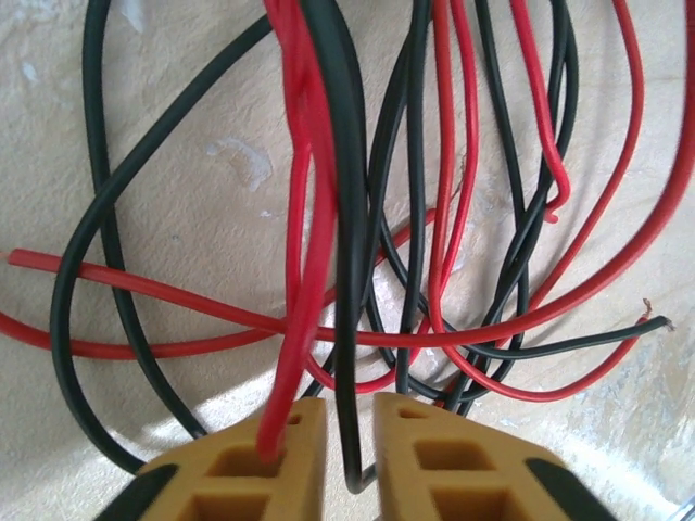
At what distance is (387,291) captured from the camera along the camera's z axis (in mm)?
119

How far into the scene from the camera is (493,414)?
15.2 cm

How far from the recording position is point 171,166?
0.290ft

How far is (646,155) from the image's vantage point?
0.16 m

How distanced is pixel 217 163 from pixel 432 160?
58mm

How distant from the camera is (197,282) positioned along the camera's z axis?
9.6 cm

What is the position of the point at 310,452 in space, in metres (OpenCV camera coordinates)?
(-0.005, 0.031, 0.067)

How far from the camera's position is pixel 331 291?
11.0cm

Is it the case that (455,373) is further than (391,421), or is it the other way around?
(455,373)

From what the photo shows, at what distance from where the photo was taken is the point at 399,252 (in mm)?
118

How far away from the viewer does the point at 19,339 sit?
8.0 centimetres

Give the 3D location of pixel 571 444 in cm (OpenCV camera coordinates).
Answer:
(9.7, 7.9, 17.8)

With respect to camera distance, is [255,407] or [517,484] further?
[255,407]

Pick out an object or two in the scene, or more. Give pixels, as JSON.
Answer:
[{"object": "tangled cables", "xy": [345, 218]}]

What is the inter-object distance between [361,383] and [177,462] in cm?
6.3

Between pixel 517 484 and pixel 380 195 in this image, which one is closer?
pixel 517 484

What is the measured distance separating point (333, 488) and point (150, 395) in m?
0.06

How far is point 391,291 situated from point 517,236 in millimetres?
44
